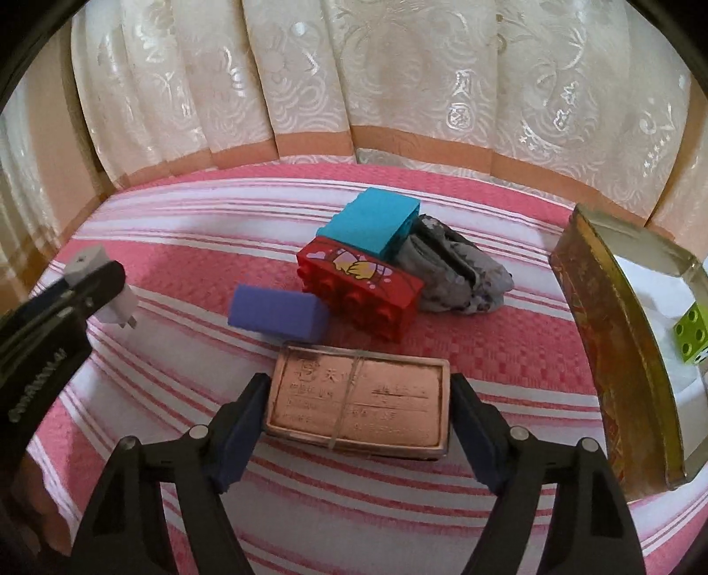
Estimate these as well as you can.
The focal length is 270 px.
| farther one between pixel [143, 226] and the copper plaque at [356, 403] | pixel [143, 226] |
| farther target (pixel [473, 308], pixel [384, 206]) | pixel [384, 206] |
| deeper of pixel [267, 382] and pixel [566, 162] | pixel [566, 162] |
| depth order pixel [475, 226] vs pixel [494, 357] - farther | pixel [475, 226] |
| line length the copper plaque at [356, 403] to pixel [494, 357] (cm) | 8 |
| estimated 3D distance, pixel [473, 308] to pixel [566, 162] (cm) | 24 |
